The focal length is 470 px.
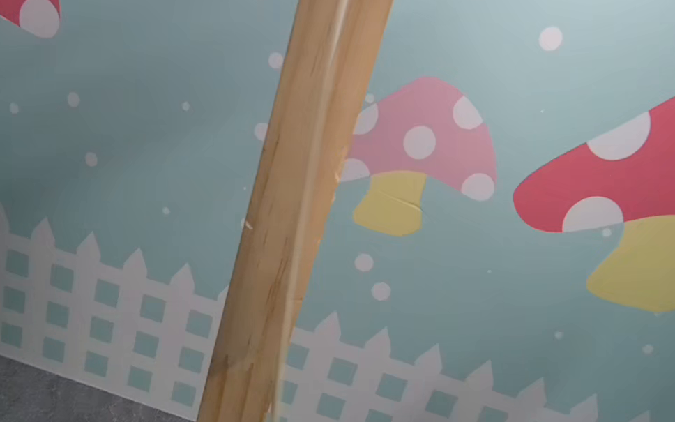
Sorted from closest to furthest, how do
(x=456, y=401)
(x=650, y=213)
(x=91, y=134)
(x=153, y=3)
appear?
(x=153, y=3) → (x=91, y=134) → (x=650, y=213) → (x=456, y=401)

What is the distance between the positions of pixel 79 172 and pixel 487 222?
17.92 inches

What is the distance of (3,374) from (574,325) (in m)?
0.640

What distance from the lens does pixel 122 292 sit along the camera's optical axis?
21.30 inches

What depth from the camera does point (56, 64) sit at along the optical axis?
469mm

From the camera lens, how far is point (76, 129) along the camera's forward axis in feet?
1.604

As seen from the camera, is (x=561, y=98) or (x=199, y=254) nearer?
(x=561, y=98)

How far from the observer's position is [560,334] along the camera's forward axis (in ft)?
1.838

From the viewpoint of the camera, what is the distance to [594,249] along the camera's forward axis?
53.4 centimetres

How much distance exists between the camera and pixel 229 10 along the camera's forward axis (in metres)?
0.461

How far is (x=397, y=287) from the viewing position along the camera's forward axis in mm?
542

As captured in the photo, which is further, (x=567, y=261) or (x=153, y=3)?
(x=567, y=261)

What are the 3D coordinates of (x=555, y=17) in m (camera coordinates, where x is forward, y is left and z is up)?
(0.471, -0.196, 0.168)

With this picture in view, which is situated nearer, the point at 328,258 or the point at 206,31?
the point at 206,31

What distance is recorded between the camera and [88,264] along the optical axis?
1.743 feet

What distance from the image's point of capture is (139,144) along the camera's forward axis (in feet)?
1.623

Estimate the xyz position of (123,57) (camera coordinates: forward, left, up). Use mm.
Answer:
(470, 232, 155)

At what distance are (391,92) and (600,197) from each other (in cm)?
23.2

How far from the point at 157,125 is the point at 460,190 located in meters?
0.330

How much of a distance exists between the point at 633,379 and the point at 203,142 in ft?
1.751

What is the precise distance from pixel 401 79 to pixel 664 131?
0.829ft

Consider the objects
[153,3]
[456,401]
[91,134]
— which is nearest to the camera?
[153,3]

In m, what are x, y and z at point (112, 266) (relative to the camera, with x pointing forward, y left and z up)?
(0.532, 0.275, -0.063)
